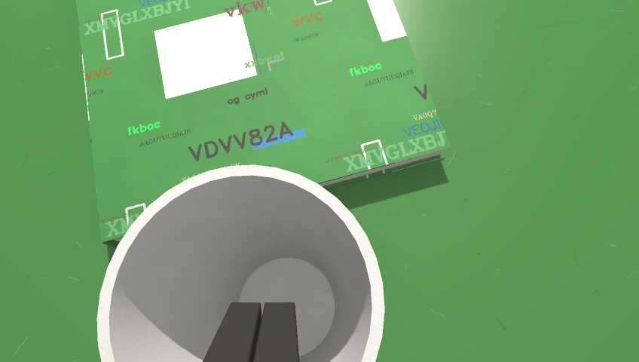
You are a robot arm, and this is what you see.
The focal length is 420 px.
wrist-cam vertical offset from the gripper axis to point (x=635, y=72) ... Up 49 mm
the cup lateral offset from the fingertips ... Left 19 mm
point (x=458, y=223) side relative to gripper (left/right) ... Right
axial distance tip to the cup ... 73 mm
remaining stroke from the jaw tips to point (x=635, y=72) ... 142 mm
tool tip to point (x=622, y=258) along axis ... 88 mm
lateral correction for point (x=622, y=258) ... Right 151 mm
